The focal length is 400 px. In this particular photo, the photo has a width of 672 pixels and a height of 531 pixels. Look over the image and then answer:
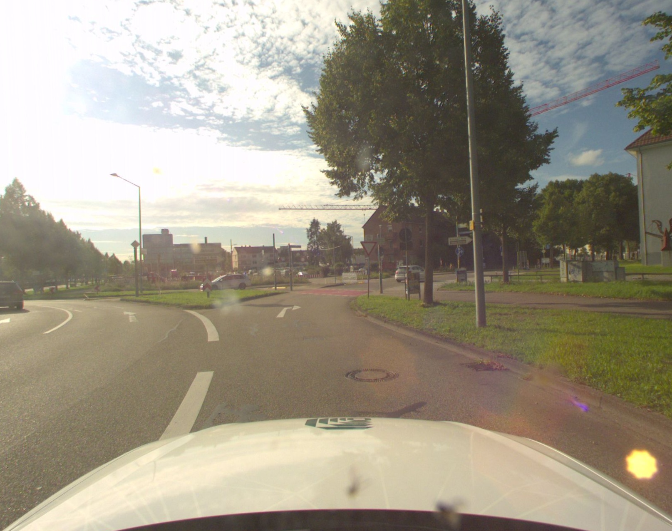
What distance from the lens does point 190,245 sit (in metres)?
21.9

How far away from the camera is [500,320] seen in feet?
32.9

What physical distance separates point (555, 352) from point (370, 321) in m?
6.27

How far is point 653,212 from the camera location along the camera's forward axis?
3859 centimetres

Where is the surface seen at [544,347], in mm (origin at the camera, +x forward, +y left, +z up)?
(6247, -3200, -1240)

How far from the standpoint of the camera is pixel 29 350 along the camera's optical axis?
8.48 meters

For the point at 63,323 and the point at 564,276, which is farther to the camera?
the point at 564,276

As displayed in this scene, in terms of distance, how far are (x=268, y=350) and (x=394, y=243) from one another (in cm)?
6895

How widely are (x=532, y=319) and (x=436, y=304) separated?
14.2ft

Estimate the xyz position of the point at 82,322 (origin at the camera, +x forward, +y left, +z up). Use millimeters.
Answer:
(13402, 8485, -1888)

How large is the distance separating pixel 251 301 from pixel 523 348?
16631 millimetres

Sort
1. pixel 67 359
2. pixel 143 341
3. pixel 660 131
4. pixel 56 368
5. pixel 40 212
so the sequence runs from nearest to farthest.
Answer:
1. pixel 660 131
2. pixel 56 368
3. pixel 67 359
4. pixel 143 341
5. pixel 40 212

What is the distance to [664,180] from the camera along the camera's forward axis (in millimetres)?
37839

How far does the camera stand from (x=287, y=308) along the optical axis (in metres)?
16.9

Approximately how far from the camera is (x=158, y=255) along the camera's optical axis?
30974 mm

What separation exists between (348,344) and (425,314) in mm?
4660

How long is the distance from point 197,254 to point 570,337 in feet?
63.3

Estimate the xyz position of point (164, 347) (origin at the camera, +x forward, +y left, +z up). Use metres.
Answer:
(8.43, 3.60, -1.69)

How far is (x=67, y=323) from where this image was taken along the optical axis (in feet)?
43.6

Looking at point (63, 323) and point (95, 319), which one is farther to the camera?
point (95, 319)

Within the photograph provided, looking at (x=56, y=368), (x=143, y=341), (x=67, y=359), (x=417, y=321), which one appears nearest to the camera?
(x=56, y=368)

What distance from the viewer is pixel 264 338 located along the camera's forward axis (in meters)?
9.25

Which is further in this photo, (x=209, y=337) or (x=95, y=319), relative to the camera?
(x=95, y=319)
